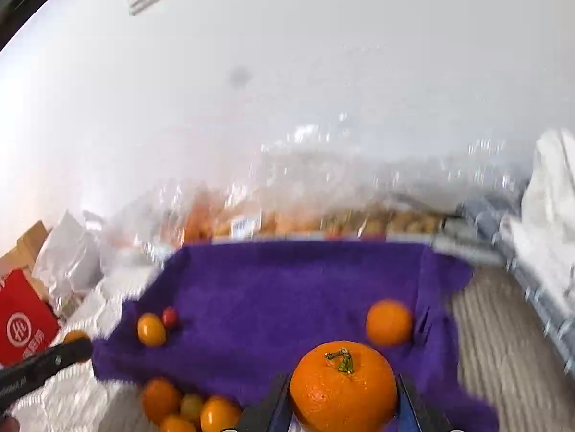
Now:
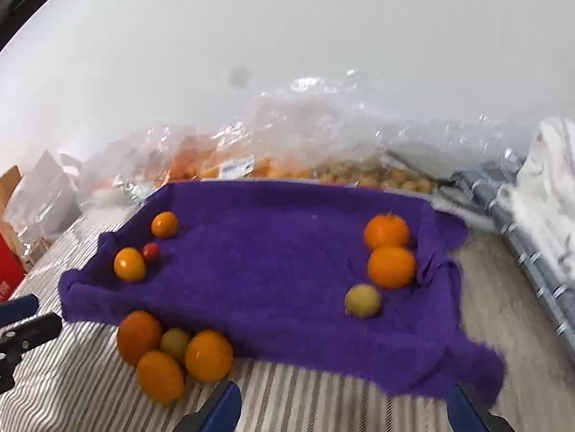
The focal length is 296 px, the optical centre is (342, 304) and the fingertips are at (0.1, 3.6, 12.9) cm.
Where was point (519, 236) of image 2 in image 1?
[523, 271]
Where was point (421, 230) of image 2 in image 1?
[419, 280]
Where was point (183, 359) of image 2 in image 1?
[199, 422]
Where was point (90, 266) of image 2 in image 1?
[116, 332]
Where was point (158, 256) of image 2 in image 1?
[177, 321]
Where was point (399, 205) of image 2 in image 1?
[399, 254]
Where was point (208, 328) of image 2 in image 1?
[220, 392]
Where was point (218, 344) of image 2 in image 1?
[228, 408]
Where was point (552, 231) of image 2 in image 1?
[556, 261]
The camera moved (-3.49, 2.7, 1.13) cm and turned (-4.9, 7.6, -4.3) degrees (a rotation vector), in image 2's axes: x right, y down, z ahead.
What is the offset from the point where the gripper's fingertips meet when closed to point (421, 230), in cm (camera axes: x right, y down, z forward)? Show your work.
Match in image 1: (419, 280)
Lens distortion: small
Without the rotation = (419, 280) rotated by (4.9, -7.6, 4.3) degrees = (381, 260)
Shift in x = 381 − 421 = -40 px
Pixels from centre = 381 − 342 = 39 px
Depth = (focal length × move right − pixels from centre × move ahead) ÷ shift = (296 × (-3.49) − 39 × 1.13) ÷ (-40) = (-1033.04 − 44.07) ÷ (-40) = -1077.11 ÷ (-40) = 26.9 cm
Right of the camera ≈ 7.4 cm
Down from the camera ≈ -7.0 cm
Offset = (right, down, depth) − fingertips = (7.4, -7.0, 26.9) − (0.1, 3.6, 12.9) = (7.3, -10.6, 14.0) cm
If I closed now, would that point be between the fingertips? no
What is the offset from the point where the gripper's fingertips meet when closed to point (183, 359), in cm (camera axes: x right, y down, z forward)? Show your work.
Match in image 1: (199, 422)
Lens distortion: too large to triangulate
Depth by eye ≈ 17.8 cm
Right of the camera ≈ -10.8 cm
Down from the camera ≈ 3.7 cm
Offset = (right, down, depth) − fingertips = (-10.8, 3.7, 17.8) − (0.1, 3.6, 12.9) = (-10.9, 0.1, 4.9) cm
If I closed now, would that point be between the fingertips? no
